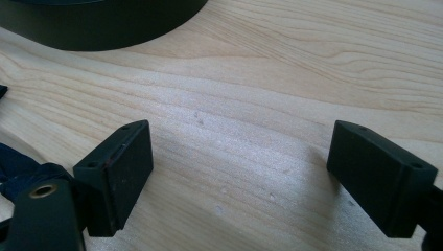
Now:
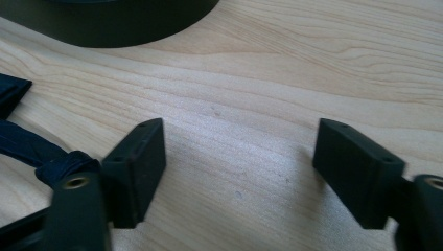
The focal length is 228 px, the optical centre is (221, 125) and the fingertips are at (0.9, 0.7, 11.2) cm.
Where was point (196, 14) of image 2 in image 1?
[184, 15]
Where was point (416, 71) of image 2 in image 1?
[409, 77]
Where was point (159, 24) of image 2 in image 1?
[142, 27]
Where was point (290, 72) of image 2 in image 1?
[279, 78]
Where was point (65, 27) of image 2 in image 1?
[43, 30]
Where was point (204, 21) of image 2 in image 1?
[190, 23]
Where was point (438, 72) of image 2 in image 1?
[432, 78]
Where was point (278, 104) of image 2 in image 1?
[265, 111]
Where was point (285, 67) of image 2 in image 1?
[274, 72]
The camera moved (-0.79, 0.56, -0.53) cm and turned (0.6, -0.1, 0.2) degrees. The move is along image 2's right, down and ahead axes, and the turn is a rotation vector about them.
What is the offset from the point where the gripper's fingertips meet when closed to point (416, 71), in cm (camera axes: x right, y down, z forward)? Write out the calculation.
Match in image 1: (409, 77)
Lens distortion: small
With the camera's turn undone = (409, 77) rotated by (-0.6, 0.1, -0.2) degrees = (409, 79)
Disparity in y = 79 - 71 = 8 px, too small to triangulate
Depth by eye ≈ 13.1 cm
Right of the camera = (x - centre x) * depth / focal length = (416 - 221) * 13.1 / 228 = 11.2 cm
Down from the camera = (y - centre y) * depth / focal length = (71 - 125) * 13.1 / 228 = -3.1 cm
Offset = (right, down, depth) - fingertips = (11.2, -3.1, 13.1) - (0.9, 0.7, 11.2) = (10.3, -3.8, 1.9) cm
Between the fingers? no
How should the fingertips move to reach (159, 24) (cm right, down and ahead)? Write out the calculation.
Match in image 1: (142, 27)
Lens distortion: small
With the camera's turn undone = (142, 27) rotated by (-0.6, 0.1, -0.2) degrees = (142, 30)
Disparity in x = 142 - 159 = -17 px
Pixels from centre = 142 - 221 = -79 px
Depth = (focal length * move right - pixels from centre * move ahead) / disparity = (228 * (-0.79) - (-79) * (-0.53)) / (-17) = (-180.12 - 41.87) / (-17) = -221.99 / (-17) = 13.1 cm
Right of the camera = (x - centre x) * depth / focal length = (159 - 221) * 13.1 / 228 = -3.6 cm
Down from the camera = (y - centre y) * depth / focal length = (24 - 125) * 13.1 / 228 = -5.8 cm
Offset = (right, down, depth) - fingertips = (-3.6, -5.8, 13.1) - (0.9, 0.7, 11.2) = (-4.5, -6.5, 1.9) cm
Between the fingers? no
